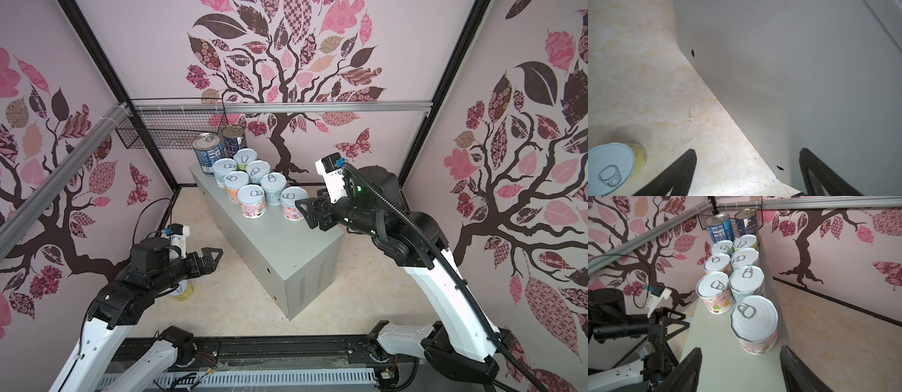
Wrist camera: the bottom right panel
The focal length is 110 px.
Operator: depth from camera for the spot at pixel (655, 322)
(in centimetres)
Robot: 31.1 centimetres.
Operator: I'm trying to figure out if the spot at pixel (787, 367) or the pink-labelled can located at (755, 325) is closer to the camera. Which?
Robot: The spot at pixel (787, 367).
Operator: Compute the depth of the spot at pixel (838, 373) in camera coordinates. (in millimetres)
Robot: 406 millimetres.
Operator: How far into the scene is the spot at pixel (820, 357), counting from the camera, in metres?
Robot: 0.446 metres.
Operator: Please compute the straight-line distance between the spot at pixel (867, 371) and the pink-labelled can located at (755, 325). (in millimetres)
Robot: 543 millimetres.
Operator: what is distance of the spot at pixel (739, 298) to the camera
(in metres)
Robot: 0.221 metres.
